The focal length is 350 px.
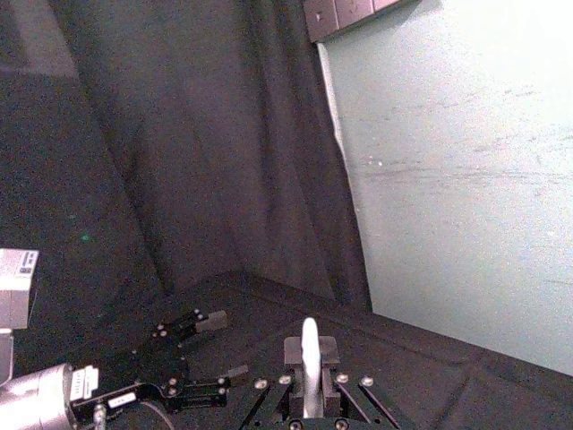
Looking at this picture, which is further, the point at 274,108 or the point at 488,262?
the point at 274,108

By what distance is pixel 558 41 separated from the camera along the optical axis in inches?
20.30

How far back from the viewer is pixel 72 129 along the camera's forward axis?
0.640 metres

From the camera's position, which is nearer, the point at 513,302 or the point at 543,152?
the point at 543,152

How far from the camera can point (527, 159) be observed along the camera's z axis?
0.593 metres

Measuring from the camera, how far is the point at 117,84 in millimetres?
674

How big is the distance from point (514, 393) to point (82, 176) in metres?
0.732

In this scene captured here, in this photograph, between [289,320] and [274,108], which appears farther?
[274,108]

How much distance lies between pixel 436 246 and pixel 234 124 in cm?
52.4

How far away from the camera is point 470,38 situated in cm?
59.3

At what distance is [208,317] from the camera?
39.0 cm

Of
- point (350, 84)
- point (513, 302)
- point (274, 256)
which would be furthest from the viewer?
point (274, 256)

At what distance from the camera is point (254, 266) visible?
2.918ft

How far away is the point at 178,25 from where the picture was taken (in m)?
0.707

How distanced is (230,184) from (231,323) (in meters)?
0.331

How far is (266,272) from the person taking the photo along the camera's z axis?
35.41 inches

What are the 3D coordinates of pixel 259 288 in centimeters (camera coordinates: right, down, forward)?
(-5.6, 15.1, 73.5)

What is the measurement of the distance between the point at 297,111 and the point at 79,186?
487 millimetres

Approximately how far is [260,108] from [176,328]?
0.569m

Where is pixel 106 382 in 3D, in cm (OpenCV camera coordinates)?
(-16.1, 14.9, 31.3)

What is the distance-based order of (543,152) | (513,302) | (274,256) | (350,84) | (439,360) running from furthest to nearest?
(274,256)
(350,84)
(513,302)
(543,152)
(439,360)

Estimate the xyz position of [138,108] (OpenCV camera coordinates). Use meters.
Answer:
(-0.295, -0.213, 0.700)

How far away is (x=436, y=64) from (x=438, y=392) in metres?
0.554
